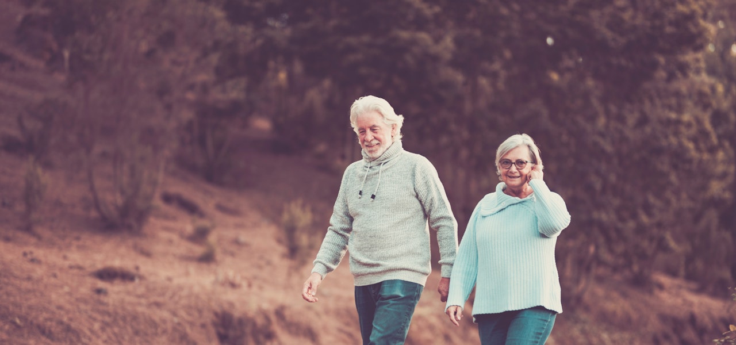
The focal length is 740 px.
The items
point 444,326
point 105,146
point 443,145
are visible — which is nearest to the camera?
point 444,326

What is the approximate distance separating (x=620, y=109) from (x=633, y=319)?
5.09m

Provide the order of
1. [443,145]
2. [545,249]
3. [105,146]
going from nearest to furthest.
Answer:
[545,249] → [105,146] → [443,145]

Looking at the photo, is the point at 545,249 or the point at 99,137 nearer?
the point at 545,249

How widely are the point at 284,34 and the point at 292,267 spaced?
6264 mm

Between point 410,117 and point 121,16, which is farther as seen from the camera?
point 410,117

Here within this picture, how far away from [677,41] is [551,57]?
2459mm

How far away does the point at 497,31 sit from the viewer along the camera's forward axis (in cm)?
1533

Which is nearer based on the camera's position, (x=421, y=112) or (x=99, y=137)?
(x=99, y=137)

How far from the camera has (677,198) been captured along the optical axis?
52.9 ft

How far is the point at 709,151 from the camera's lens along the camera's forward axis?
15.5 meters

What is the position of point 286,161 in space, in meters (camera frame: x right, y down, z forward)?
(-2.19, -0.28, 19.69)

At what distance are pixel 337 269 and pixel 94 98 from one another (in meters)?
5.27

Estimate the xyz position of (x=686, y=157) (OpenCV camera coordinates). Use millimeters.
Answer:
(6471, -298, 14992)

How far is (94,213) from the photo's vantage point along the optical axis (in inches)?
462

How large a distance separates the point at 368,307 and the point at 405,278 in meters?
0.30

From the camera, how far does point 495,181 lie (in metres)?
16.8

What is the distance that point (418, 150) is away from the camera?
57.2 ft

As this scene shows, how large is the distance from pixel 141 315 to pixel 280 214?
7.98 m

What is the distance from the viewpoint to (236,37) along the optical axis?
15.4 meters

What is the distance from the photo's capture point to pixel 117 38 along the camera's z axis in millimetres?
11117

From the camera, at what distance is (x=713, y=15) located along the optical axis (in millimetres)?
22484

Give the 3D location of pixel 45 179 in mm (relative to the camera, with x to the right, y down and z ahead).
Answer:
(-4297, 96, 9812)
